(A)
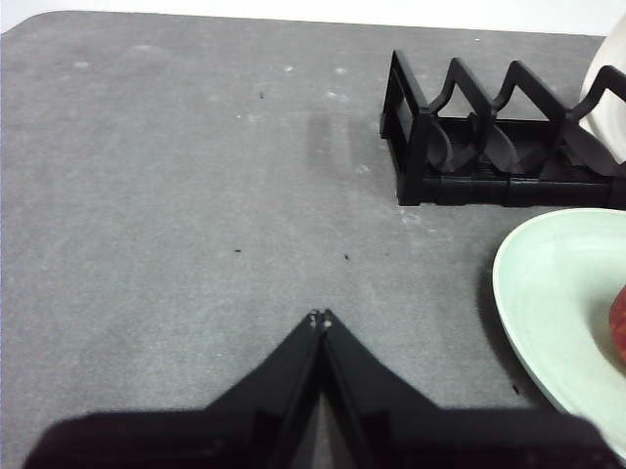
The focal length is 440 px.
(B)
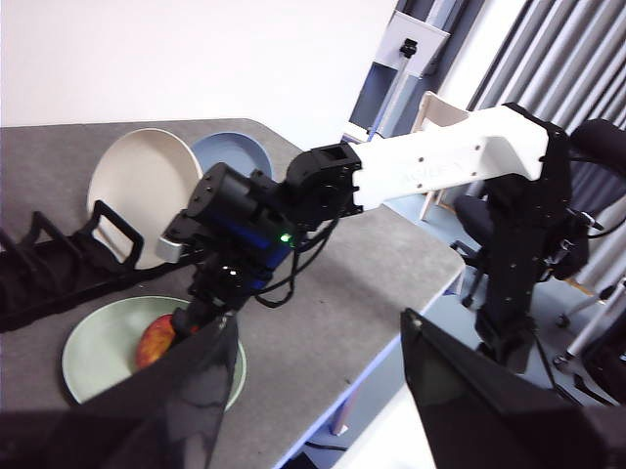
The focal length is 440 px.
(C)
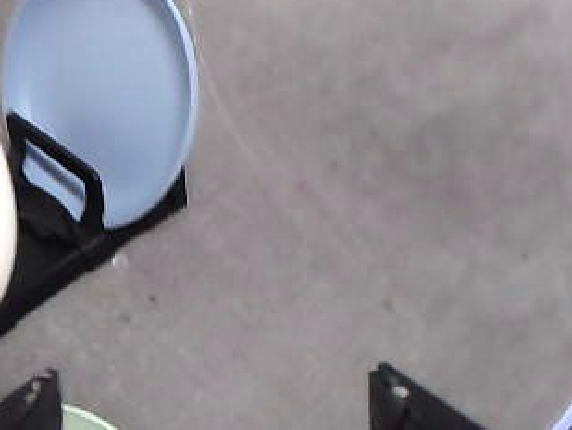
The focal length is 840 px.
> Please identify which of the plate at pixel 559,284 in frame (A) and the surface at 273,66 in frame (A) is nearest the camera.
The closer one is the plate at pixel 559,284 in frame (A).
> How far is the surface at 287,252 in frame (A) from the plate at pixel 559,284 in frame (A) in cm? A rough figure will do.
They're about 17 centimeters apart.
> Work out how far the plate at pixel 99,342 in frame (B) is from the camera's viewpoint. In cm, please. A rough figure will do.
It's roughly 52 centimeters from the lens.
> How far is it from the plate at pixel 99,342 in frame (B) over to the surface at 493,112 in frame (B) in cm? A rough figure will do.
They're about 51 centimeters apart.
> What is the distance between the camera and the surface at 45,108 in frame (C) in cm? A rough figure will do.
The camera is 64 centimeters from the surface at 45,108 in frame (C).
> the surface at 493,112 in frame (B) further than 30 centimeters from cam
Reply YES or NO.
YES.
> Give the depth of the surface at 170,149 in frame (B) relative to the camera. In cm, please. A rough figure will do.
The camera is 63 centimeters from the surface at 170,149 in frame (B).
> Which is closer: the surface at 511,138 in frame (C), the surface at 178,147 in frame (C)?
The closer one is the surface at 178,147 in frame (C).
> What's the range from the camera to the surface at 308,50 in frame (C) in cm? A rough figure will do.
About 82 centimeters.
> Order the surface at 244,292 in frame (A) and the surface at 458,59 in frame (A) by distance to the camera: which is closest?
The surface at 244,292 in frame (A) is in front.
